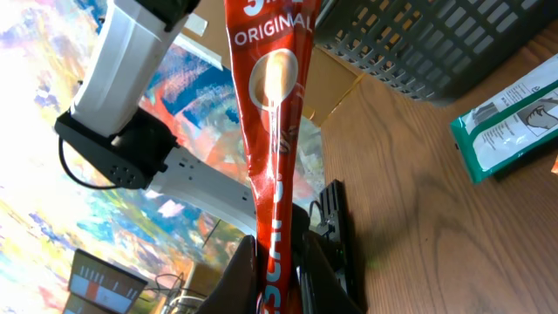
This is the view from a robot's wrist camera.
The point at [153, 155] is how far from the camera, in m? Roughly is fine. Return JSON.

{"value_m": 0.37}

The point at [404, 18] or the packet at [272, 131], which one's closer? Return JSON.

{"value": "packet at [272, 131]"}

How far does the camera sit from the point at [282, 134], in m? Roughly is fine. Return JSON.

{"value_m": 0.07}

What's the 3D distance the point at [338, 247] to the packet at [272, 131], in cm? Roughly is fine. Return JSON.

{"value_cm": 49}

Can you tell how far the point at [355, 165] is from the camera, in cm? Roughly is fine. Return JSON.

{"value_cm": 66}

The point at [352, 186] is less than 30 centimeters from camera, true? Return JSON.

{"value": false}

